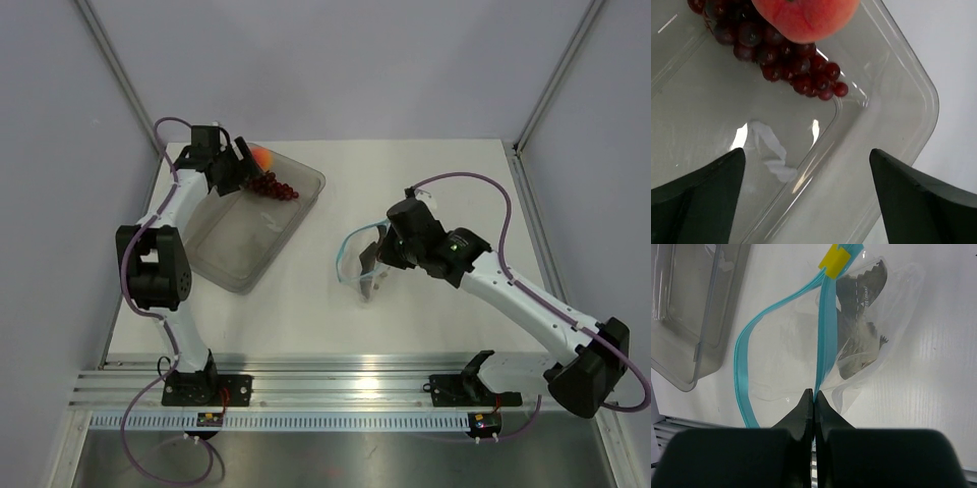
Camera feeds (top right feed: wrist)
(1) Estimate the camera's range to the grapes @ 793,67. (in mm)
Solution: 238 millimeters
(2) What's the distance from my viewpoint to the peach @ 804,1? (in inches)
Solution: 6.2 inches
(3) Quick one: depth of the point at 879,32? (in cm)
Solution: 23.7 centimeters
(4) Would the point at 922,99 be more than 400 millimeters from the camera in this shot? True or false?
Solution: False
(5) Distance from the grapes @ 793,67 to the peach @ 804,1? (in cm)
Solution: 8.6 centimeters
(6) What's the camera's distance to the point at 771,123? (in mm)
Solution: 282 millimeters
